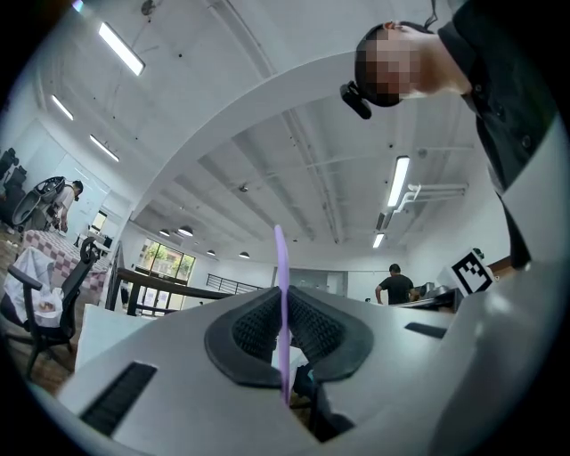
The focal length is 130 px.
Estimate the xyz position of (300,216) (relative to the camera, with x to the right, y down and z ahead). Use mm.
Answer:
(578, -287, 4624)

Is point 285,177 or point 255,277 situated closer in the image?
point 285,177

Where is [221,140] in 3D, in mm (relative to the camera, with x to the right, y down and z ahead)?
(-520, -707, 949)

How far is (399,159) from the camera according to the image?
1.38 m

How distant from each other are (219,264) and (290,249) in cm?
457.8

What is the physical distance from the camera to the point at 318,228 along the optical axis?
5.17 meters

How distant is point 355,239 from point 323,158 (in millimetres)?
4142

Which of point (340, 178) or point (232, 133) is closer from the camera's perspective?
point (232, 133)

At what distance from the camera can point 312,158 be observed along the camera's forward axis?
2197 millimetres

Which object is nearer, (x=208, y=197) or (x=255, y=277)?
(x=208, y=197)

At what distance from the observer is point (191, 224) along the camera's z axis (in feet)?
19.88

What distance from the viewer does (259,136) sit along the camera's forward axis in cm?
223.2

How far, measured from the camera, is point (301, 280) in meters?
5.95

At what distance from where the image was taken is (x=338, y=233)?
4.73 m

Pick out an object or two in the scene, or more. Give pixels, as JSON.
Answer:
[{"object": "straw", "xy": [280, 267]}]

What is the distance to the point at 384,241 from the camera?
4533 millimetres

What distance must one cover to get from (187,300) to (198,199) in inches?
239.52

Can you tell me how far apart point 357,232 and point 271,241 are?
427.0 cm
